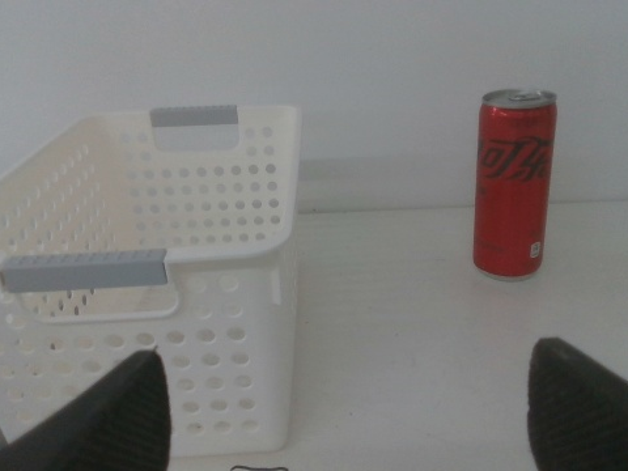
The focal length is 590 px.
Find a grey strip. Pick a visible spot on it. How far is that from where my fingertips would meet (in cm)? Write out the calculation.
Where the fingertips would meet: pixel (354, 381), depth ~ 11.9 cm
Grey strip: pixel (34, 274), depth ~ 25.8 cm
Forward = object depth - fingertip depth = 25.8 - 11.9 = 13.9 cm
Right of the fingertips ~ -13.4 cm
Down from the fingertips ~ -1.3 cm
Distance = sqrt(forward**2 + right**2 + down**2) = sqrt(13.9**2 + (-13.4)**2 + (-1.3)**2) = 19.4 cm
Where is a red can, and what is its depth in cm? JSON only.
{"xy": [517, 123], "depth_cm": 42.1}
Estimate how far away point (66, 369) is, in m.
0.295
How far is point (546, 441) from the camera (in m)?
0.110
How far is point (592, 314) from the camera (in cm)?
45.8
